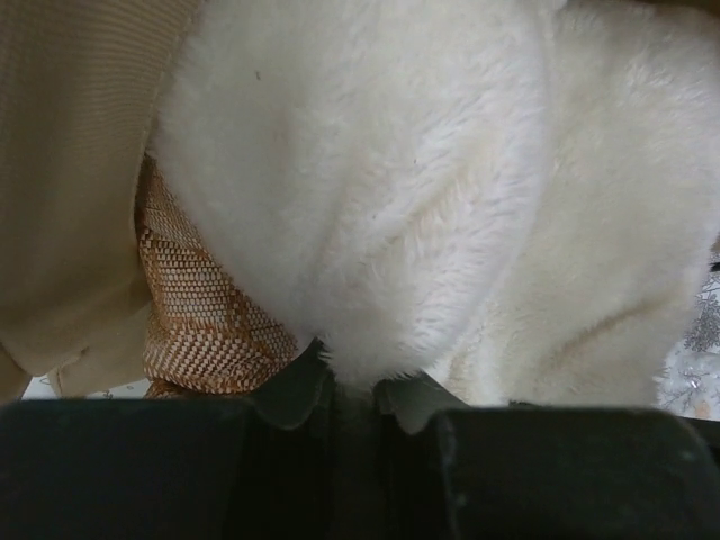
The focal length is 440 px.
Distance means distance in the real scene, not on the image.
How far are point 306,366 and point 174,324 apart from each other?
0.198 feet

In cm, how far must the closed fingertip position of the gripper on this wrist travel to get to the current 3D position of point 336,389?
5.0

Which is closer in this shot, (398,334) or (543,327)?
(398,334)

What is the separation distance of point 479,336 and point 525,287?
2.7 cm

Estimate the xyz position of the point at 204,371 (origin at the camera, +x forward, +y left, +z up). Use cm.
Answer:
(13.9, 5.0, -3.1)

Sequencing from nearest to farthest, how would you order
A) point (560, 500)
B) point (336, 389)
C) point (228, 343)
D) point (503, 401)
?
point (560, 500)
point (336, 389)
point (228, 343)
point (503, 401)

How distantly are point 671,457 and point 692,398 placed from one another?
44.2cm

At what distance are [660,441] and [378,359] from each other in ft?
0.230

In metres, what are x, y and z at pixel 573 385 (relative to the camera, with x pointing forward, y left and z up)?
(0.184, -0.089, -0.047)

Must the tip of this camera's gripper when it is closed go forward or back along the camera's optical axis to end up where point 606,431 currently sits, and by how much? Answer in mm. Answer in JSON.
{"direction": "back", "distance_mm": 116}

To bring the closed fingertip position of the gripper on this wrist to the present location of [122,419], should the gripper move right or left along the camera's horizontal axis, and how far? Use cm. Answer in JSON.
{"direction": "left", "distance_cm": 1.7}

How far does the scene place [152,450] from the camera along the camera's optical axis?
3.2cm

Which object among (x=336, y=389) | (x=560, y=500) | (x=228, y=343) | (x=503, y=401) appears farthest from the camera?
(x=503, y=401)

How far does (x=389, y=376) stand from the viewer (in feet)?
0.313

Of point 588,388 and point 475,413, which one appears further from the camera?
point 588,388

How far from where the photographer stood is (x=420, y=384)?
9.1 cm

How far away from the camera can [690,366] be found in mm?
372

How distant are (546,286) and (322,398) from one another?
118 millimetres

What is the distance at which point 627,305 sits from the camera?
19.3 cm

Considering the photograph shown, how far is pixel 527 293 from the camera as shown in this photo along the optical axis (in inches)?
6.55

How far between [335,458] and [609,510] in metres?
0.076

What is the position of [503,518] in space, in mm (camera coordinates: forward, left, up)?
(29, -10, -16)

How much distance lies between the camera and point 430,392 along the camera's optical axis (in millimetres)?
86

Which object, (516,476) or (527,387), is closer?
(516,476)

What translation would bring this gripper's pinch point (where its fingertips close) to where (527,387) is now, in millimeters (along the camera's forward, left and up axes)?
(25, -68, -26)

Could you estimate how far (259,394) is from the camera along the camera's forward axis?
8.4 cm

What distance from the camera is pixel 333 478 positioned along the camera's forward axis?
0.320 ft
